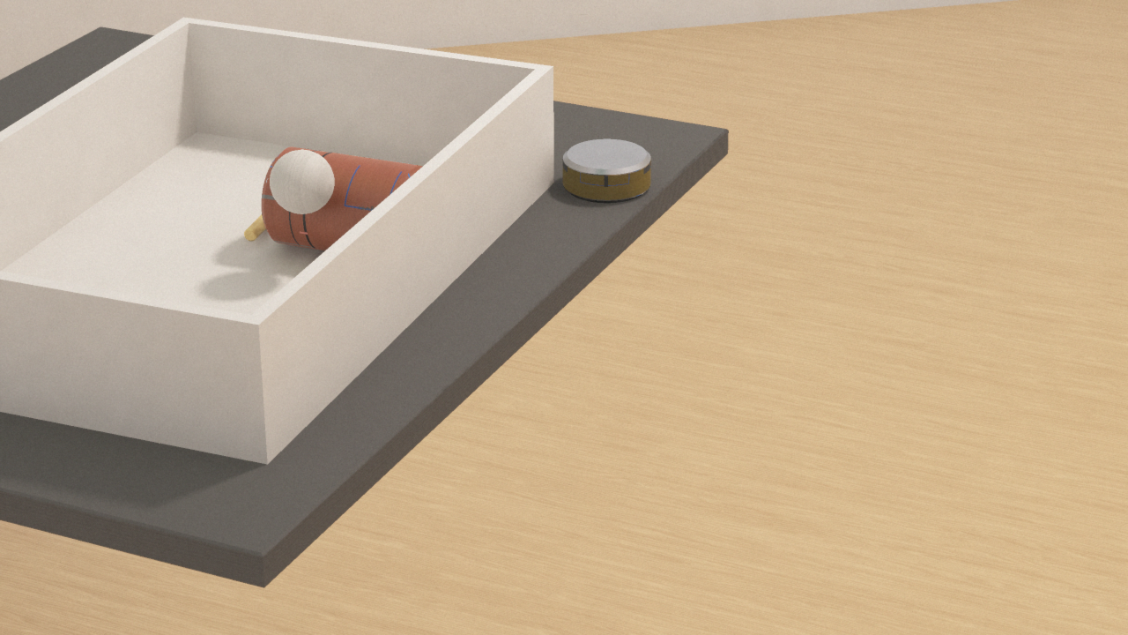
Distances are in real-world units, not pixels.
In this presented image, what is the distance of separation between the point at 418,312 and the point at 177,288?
0.727 feet

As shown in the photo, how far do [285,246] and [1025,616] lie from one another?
1392 mm

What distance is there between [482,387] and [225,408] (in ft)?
6.43

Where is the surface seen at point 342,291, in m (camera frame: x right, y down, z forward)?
(-0.178, -0.021, 2.019)

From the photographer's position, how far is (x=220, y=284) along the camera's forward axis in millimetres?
2228

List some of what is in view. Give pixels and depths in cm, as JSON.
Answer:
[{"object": "can", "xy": [606, 170], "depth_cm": 238.0}]

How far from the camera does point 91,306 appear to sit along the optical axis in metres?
1.94

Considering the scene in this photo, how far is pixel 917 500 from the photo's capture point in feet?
11.71

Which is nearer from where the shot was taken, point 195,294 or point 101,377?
point 101,377

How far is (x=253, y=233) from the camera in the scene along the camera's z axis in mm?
2306

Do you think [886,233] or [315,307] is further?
[886,233]

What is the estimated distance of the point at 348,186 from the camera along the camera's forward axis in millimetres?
2230

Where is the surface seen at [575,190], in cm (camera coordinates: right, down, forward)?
(1.1, -12.2, 240.0)

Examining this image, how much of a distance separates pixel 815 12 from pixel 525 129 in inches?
125.52

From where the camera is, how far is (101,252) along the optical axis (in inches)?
90.19

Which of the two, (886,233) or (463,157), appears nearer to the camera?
(463,157)

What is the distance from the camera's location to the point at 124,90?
241.0cm

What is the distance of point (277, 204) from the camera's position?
225.0cm
